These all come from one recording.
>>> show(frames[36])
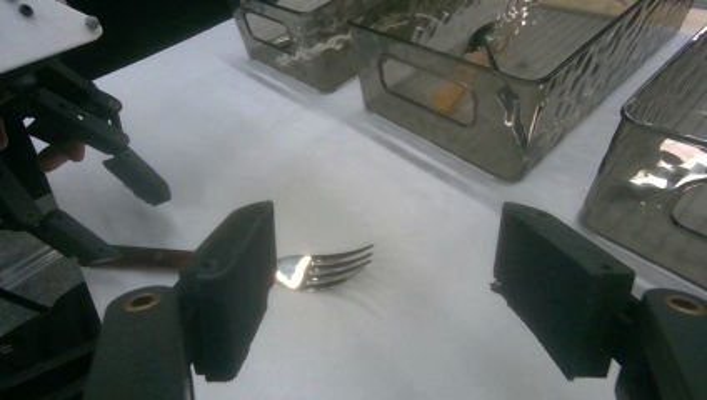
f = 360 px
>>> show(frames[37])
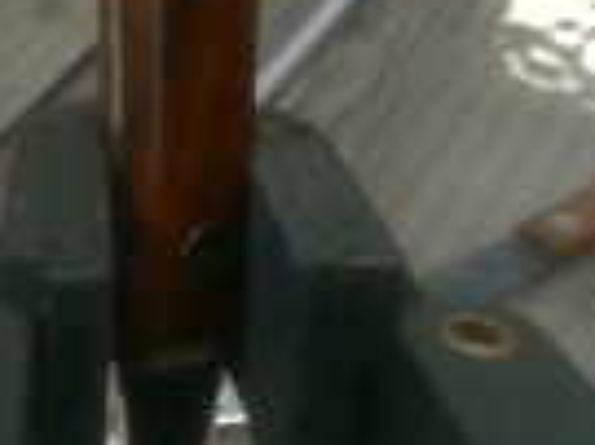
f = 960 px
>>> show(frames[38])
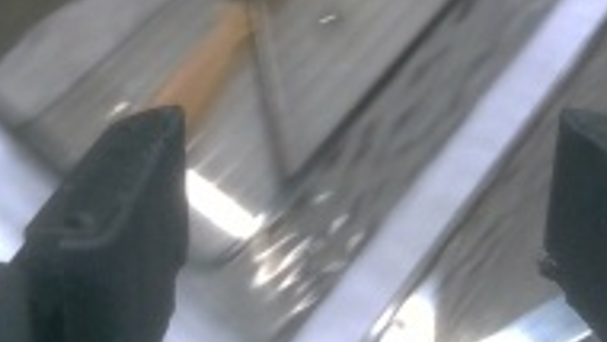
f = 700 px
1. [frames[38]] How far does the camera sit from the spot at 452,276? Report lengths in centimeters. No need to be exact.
Looking through the camera, the spot at 452,276 is about 18 centimetres away.
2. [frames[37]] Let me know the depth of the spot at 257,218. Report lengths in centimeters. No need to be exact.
The distance between the lens and the spot at 257,218 is 8 centimetres.
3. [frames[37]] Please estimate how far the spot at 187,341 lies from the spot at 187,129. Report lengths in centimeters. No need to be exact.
The spot at 187,129 lies at a distance from the spot at 187,341 of about 2 centimetres.
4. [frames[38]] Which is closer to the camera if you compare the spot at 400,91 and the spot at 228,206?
In the comparison between the spot at 400,91 and the spot at 228,206, the closer to the camera is the spot at 400,91.
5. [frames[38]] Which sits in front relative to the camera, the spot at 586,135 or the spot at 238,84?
For the spot at 586,135 versus the spot at 238,84, closer to the camera is the spot at 586,135.
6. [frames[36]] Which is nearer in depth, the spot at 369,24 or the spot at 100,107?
Comparing the spot at 369,24 with the spot at 100,107, the nearer to the camera is the spot at 100,107.
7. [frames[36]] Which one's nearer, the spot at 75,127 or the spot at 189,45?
Looking at the spot at 75,127 and the spot at 189,45, the camera sits closer to the spot at 75,127.
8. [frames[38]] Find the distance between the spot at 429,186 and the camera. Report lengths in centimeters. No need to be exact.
Judging by eye, the spot at 429,186 is 25 centimetres from the camera.
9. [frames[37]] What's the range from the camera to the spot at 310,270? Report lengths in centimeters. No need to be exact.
Looking through the camera, the spot at 310,270 is about 7 centimetres away.
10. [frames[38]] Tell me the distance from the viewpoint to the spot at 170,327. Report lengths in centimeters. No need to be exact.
Looking through the camera, the spot at 170,327 is about 24 centimetres away.
